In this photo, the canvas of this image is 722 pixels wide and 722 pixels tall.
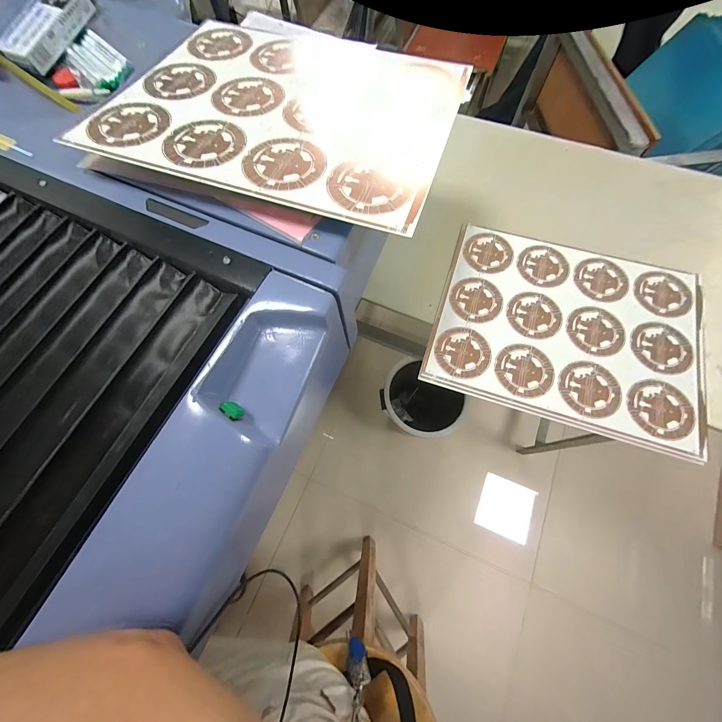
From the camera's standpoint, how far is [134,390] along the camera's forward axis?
0.971 feet

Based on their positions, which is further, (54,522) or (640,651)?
(640,651)

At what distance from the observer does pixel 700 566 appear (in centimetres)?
110.0

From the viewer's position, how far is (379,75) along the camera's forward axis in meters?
0.424

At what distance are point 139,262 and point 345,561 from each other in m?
1.049

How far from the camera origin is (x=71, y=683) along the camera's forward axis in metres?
0.179

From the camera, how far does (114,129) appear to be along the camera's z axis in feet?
1.178

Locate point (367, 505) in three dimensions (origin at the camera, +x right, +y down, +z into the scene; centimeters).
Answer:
(2.2, 51.0, 109.3)

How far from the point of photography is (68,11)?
1.585 ft

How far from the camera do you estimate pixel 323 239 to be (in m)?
0.331

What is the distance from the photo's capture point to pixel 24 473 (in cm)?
28.0

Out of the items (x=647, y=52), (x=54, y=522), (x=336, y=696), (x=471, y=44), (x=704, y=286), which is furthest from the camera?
(x=471, y=44)

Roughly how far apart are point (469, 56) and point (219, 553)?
199.9 cm

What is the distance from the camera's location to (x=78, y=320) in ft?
1.026

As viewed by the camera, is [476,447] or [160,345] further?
[476,447]

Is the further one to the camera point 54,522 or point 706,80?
point 706,80

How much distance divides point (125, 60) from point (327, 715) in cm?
96.4

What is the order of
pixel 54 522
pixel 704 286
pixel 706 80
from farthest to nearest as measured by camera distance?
1. pixel 706 80
2. pixel 704 286
3. pixel 54 522

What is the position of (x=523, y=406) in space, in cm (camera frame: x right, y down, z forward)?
(25.3, 7.1, 48.0)

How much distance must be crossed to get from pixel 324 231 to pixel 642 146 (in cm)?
91.7

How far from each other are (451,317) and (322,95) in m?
0.366

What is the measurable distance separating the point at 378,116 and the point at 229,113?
0.183 m

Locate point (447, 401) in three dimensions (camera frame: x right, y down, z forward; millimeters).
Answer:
(325, 154, 1162)
